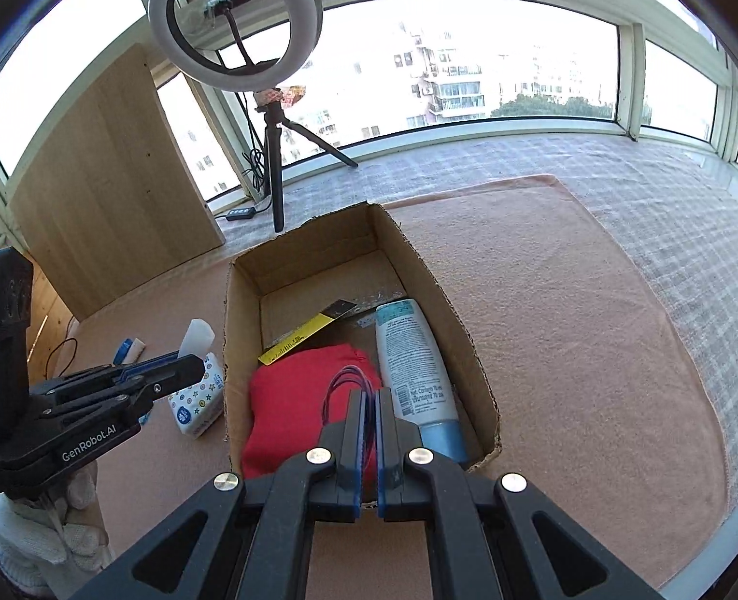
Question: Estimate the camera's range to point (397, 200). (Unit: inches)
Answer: 16.0 inches from the camera.

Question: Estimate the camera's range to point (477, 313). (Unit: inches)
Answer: 10.4 inches from the camera.

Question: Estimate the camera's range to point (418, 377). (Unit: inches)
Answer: 7.9 inches from the camera.

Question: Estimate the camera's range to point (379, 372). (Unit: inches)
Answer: 9.5 inches from the camera.

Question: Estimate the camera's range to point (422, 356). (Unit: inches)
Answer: 8.3 inches from the camera.

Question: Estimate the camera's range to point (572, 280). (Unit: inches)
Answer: 10.1 inches from the camera.

